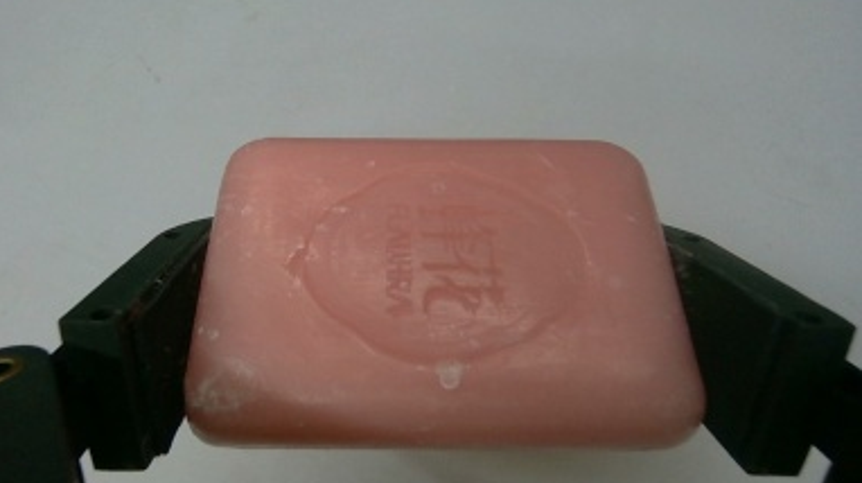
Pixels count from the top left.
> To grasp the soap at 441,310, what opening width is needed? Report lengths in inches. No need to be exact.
approx. 2in
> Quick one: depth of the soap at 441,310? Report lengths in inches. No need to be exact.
approx. 3in
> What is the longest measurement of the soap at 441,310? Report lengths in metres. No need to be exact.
approx. 0.07m
